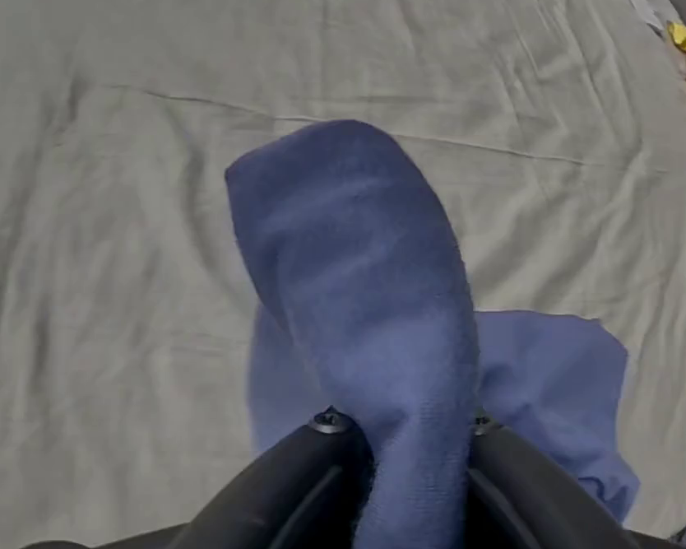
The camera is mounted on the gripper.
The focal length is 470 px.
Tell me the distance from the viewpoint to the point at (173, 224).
27.9 centimetres.
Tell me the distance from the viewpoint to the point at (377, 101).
36.7 centimetres.
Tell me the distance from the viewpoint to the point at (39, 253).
24.5 centimetres.
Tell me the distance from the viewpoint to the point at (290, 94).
34.3 centimetres.
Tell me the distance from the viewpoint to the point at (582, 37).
53.8 centimetres.
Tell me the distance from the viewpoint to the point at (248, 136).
31.8 centimetres.
